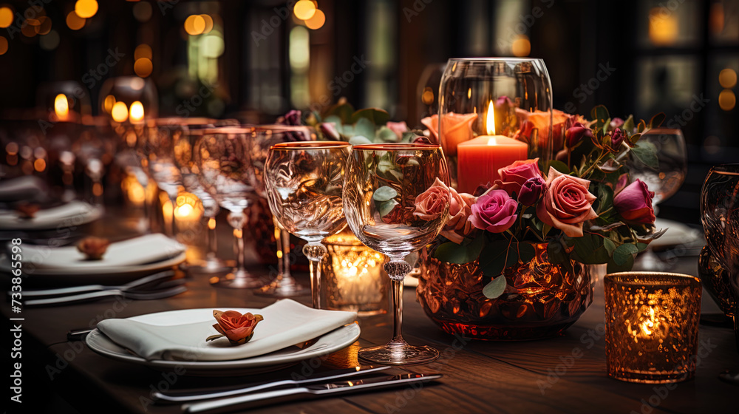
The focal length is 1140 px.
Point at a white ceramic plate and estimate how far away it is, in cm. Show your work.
Location: (222, 367)
Edge pixels: (87, 345), (351, 343)
Span in pixels = sqrt((351 - 87)**2 + (345 - 343)**2) = 264 px
True span ~ 23.5 cm
Distance = focal length * true span / span in pixels = 1140 * 23.5 / 264 = 101.5 cm
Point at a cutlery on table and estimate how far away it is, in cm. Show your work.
Location: (264, 385)
Edge pixels: (157, 401), (390, 367)
Span in pixels = sqrt((390 - 157)**2 + (401 - 367)**2) = 235 px
True span ~ 19.6 cm
Distance = focal length * true span / span in pixels = 1140 * 19.6 / 235 = 95.1 cm
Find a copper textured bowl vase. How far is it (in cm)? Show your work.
Location: (515, 308)
Edge pixels: (417, 298), (592, 298)
Span in pixels = 592 - 417 = 175 px
True span ~ 17.2 cm
Distance = focal length * true span / span in pixels = 1140 * 17.2 / 175 = 112.0 cm
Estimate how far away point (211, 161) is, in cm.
145.4
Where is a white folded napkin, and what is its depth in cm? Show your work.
Location: (195, 345)
Edge pixels: (100, 330), (355, 319)
Span in pixels = sqrt((355 - 100)**2 + (330 - 319)**2) = 255 px
True span ~ 23.5 cm
Distance = focal length * true span / span in pixels = 1140 * 23.5 / 255 = 105.1 cm
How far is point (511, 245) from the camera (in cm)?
110.2
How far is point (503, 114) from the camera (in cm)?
122.4
